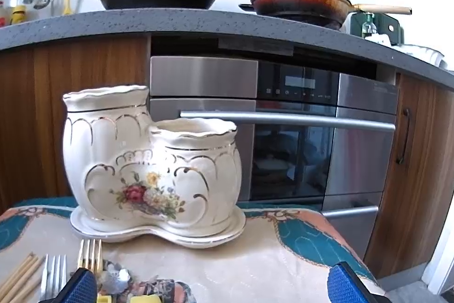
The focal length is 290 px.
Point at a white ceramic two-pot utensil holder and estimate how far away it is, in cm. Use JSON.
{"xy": [148, 170], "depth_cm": 24.4}
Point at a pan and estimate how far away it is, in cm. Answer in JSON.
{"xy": [301, 3], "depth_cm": 65.1}
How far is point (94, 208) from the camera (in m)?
0.254
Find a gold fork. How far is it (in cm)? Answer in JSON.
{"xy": [90, 254], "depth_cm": 26.1}
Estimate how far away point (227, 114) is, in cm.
48.9
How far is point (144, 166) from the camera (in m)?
0.244
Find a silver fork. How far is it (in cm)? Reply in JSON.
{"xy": [53, 281], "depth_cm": 21.6}
